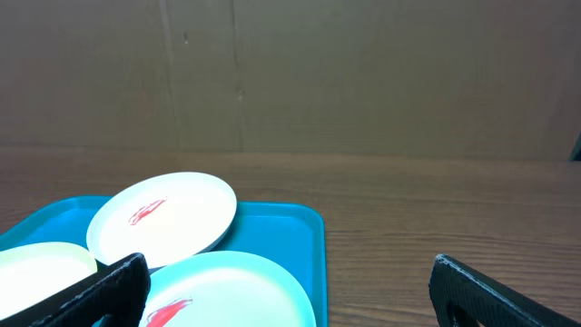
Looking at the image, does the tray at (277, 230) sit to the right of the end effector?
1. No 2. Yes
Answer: 1.
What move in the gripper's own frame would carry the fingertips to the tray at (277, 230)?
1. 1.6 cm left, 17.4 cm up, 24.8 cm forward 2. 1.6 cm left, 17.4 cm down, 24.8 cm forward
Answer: 2.
